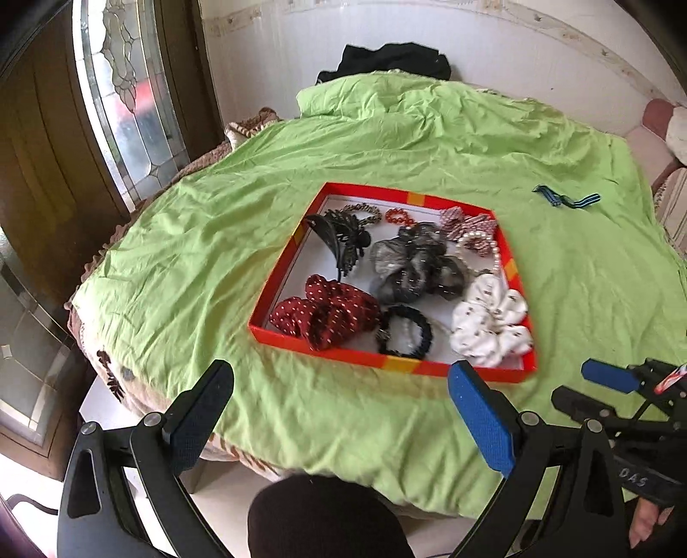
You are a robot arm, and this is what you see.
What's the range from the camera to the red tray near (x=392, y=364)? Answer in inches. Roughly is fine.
That's 8 in.
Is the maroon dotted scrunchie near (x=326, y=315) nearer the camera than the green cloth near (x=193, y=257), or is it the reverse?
I'd say the maroon dotted scrunchie.
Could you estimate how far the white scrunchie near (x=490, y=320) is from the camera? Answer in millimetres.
Somewhere near 216 mm.
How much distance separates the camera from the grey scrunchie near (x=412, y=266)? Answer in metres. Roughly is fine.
Approximately 0.24 m.
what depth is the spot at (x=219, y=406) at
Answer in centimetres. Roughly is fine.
9 cm from the camera.
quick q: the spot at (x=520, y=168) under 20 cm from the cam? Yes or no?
No
